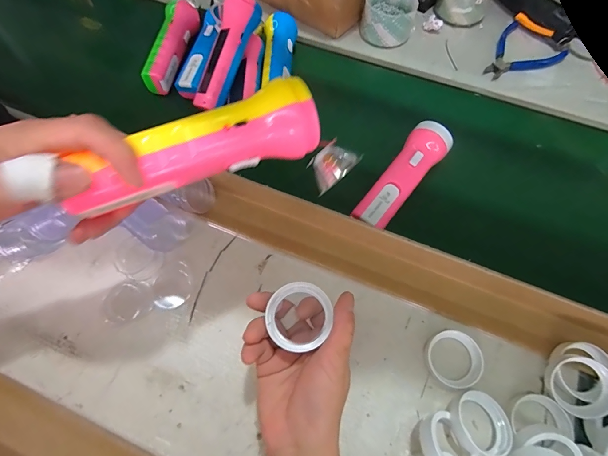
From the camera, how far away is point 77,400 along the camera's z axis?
1.106ft

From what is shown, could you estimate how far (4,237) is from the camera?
38.2 cm

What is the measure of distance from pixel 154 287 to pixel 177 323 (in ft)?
0.17

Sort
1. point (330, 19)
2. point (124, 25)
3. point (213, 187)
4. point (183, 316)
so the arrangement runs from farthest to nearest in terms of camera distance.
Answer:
point (124, 25)
point (330, 19)
point (213, 187)
point (183, 316)

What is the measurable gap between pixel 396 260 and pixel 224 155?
240 mm

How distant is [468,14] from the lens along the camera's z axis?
58.0 cm

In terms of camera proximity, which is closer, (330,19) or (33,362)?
(33,362)

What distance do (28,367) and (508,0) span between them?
874mm

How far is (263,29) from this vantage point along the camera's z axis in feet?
1.73

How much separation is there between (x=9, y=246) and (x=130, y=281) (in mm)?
146

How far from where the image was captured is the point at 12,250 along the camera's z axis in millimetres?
386

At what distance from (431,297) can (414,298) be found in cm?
1.9

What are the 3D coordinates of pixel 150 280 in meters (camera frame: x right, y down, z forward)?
(-0.175, 0.060, 0.381)

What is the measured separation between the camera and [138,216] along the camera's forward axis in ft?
1.26

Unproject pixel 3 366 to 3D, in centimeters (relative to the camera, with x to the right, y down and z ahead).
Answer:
(-31.6, 14.5, 35.1)

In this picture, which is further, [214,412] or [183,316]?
[183,316]

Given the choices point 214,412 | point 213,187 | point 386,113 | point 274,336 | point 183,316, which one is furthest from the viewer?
point 386,113

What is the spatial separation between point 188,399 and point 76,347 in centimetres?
13.7

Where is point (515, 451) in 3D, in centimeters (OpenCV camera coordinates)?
(18.7, 19.8, 29.5)

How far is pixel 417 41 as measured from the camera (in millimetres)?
559

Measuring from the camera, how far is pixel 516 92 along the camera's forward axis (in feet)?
1.69

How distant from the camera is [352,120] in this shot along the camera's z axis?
0.47 m

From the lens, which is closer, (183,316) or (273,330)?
(273,330)
